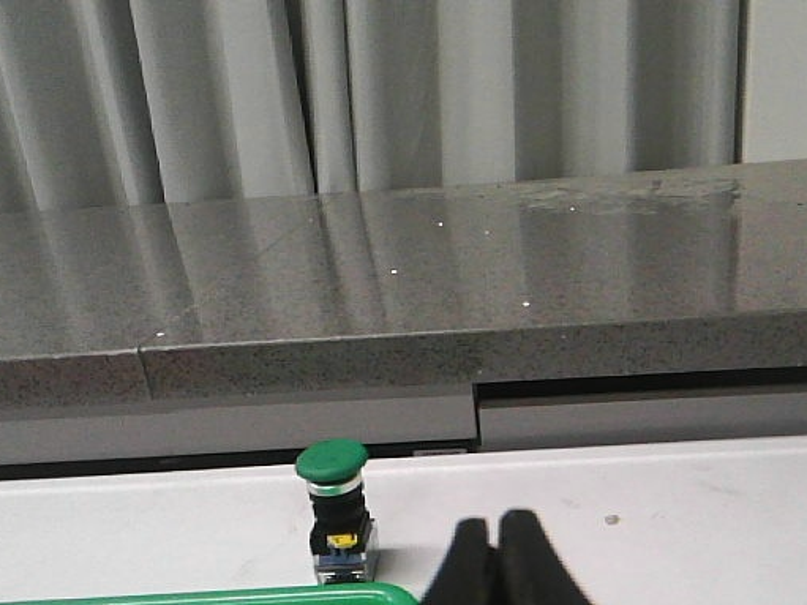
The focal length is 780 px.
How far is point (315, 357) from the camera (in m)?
0.530
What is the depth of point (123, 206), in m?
1.161
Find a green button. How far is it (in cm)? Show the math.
Location: (327, 462)
Edges: (296, 462), (365, 462)
Span in pixels = 365 - 296 = 69 px
Real span: about 3.7 cm
Depth = focal length * real span / span in pixels = 780 * 3.7 / 69 = 41.8 cm
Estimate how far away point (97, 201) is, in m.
1.164
